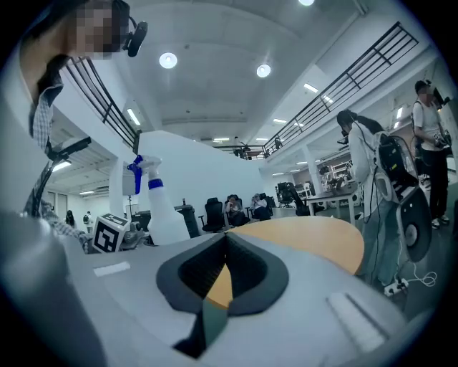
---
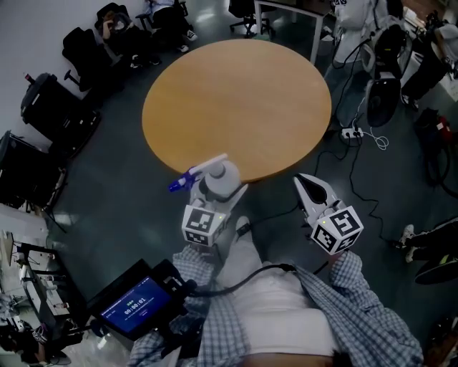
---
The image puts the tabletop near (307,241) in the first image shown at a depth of 40 centimeters.
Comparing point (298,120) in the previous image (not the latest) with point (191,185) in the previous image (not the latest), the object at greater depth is point (298,120) in the previous image (not the latest).
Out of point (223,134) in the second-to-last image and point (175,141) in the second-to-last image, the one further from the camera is point (223,134) in the second-to-last image.
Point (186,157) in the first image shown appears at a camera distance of 267 centimeters.
